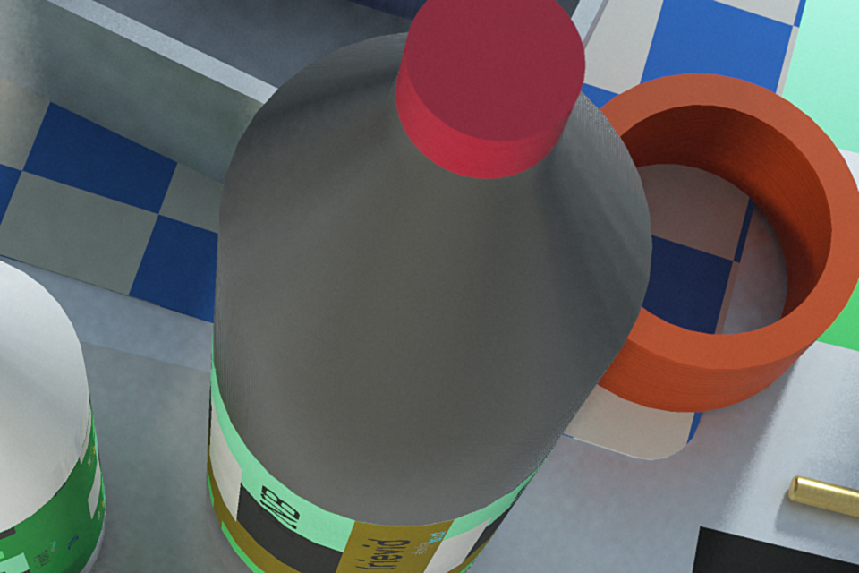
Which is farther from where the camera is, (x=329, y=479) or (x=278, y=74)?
(x=278, y=74)

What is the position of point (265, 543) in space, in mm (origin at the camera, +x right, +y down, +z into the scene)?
(-43, 68, 522)

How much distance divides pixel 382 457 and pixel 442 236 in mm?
68

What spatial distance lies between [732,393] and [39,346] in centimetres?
24.9

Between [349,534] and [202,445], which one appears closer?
[349,534]

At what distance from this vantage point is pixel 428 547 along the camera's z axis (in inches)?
19.11

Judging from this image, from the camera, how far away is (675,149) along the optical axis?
0.656 meters

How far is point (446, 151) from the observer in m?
0.329

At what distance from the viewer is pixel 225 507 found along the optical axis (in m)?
0.540

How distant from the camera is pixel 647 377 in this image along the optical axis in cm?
61.3

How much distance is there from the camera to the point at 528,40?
0.327 meters

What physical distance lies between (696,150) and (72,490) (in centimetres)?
25.5

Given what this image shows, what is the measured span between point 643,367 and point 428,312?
25.4 cm

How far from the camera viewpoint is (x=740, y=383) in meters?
0.614

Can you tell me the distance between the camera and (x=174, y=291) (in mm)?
632

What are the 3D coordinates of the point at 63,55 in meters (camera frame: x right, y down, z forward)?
(-0.113, -0.071, 0.610)

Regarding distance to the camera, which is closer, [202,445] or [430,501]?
[430,501]
